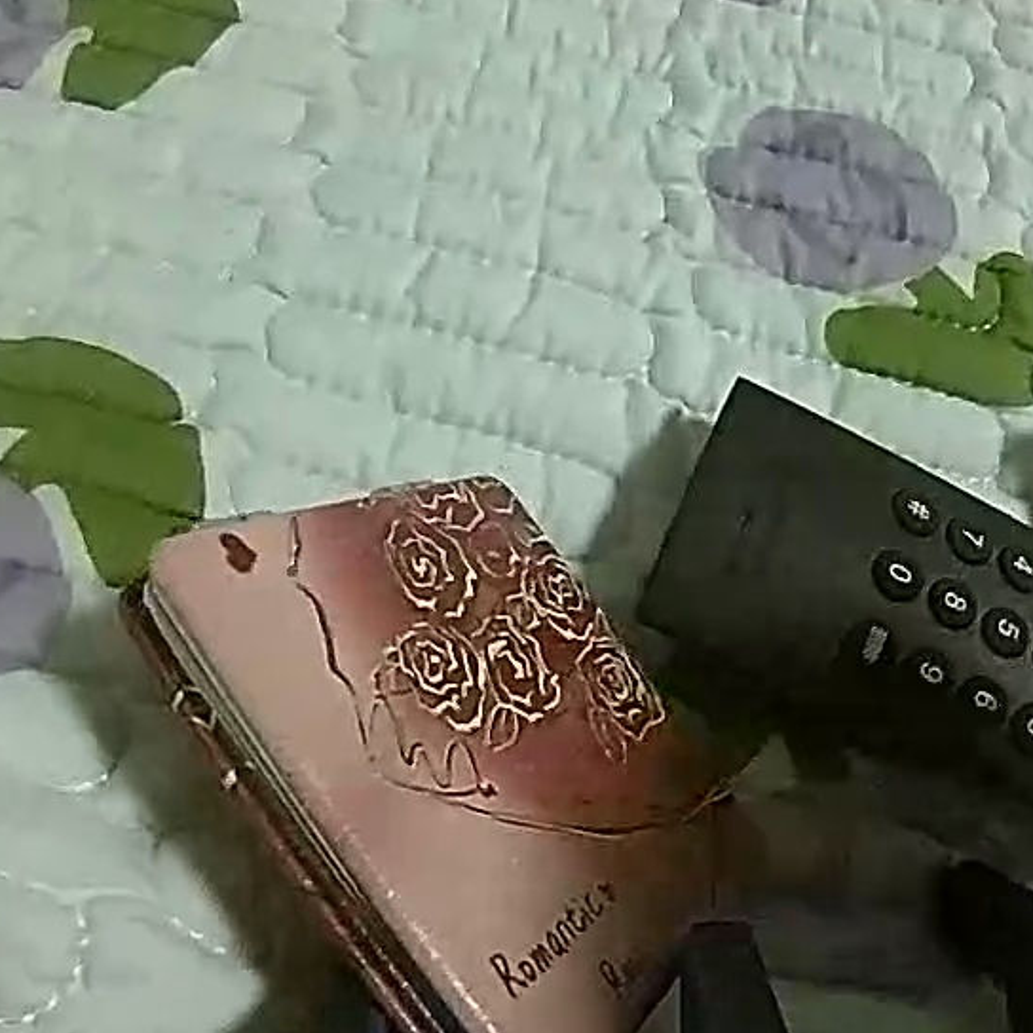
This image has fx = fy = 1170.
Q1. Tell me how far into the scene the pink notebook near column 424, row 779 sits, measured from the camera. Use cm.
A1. Around 11.1 centimeters.

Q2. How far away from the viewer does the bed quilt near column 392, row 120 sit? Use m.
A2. Around 0.181 meters.

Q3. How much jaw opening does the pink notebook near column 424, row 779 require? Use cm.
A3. Around 6.3 centimeters.

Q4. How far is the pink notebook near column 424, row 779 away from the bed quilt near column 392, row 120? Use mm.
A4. Around 125 millimeters.

